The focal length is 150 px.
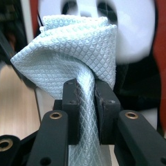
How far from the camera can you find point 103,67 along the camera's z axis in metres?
0.09

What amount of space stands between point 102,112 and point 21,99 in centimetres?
32.8

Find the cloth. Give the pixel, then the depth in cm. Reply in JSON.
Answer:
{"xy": [71, 52], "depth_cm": 8.8}

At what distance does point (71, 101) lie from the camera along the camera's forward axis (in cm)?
7.5

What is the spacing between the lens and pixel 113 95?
82mm

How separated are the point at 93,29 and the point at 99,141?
0.06m

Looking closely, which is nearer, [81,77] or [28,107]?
[81,77]

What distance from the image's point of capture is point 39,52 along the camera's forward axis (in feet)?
0.30

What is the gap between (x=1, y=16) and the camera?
0.18m

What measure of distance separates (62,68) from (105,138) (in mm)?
51

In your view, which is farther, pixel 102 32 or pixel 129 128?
pixel 102 32

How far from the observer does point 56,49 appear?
88 mm

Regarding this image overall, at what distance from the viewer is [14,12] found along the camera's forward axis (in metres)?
0.20

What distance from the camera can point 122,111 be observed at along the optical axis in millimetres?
74

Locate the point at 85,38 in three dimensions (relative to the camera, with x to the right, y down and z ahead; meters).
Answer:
(0.001, -0.025, 0.084)

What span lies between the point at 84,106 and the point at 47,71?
0.04m

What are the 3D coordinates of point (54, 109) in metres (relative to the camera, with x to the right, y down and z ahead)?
(-0.016, 0.014, 0.083)
